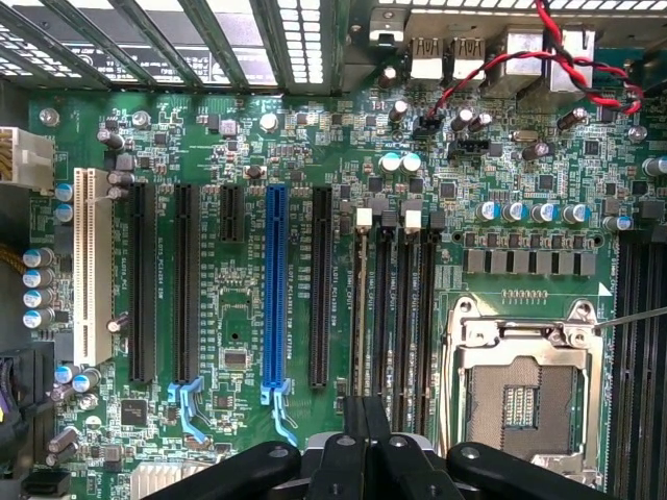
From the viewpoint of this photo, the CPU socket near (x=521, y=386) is 19.4 cm away.
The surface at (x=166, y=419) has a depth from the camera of 19.6 cm.
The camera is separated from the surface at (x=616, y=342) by 19.5 cm.
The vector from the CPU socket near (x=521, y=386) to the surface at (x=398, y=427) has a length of 6.2 cm.
